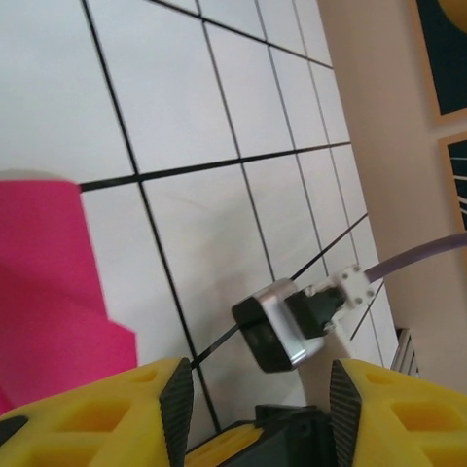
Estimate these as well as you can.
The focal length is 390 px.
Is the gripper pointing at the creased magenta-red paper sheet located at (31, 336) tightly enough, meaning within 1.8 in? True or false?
false

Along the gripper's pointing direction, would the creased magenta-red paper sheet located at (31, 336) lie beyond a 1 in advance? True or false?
true

